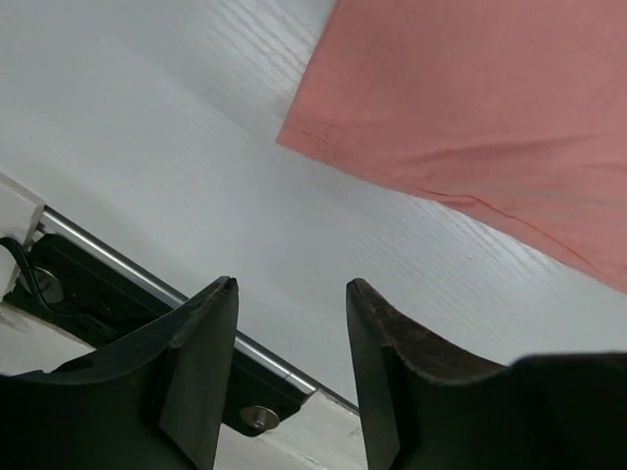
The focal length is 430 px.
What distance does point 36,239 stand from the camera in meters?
0.252

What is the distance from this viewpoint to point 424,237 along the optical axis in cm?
20.5

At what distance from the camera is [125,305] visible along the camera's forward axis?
26.7 cm

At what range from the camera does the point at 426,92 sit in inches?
6.59

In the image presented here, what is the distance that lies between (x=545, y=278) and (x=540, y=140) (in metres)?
0.072

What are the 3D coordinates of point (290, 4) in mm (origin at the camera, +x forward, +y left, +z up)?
(158, 9, 86)

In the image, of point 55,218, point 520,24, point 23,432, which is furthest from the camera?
point 55,218

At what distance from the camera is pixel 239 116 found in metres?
0.187

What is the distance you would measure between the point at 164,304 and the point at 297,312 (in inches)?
3.37

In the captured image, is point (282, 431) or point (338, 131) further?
point (282, 431)

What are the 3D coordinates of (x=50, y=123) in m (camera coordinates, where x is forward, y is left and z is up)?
(0.206, 0.130, 0.055)

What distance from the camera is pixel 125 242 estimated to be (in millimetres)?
243

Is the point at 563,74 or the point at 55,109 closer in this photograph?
the point at 563,74

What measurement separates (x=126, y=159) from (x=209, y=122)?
0.171 feet

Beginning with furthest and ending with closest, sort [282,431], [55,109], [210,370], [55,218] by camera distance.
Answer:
[282,431], [55,218], [55,109], [210,370]

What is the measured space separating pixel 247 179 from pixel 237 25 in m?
0.068

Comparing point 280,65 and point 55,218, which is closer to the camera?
point 280,65

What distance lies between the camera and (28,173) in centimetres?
22.6

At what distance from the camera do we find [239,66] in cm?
17.5

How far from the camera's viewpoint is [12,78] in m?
0.195

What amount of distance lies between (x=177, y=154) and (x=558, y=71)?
16.4 centimetres

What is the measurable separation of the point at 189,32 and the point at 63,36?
0.192ft

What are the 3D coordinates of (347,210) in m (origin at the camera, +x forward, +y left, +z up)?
(0.204, -0.016, 0.012)
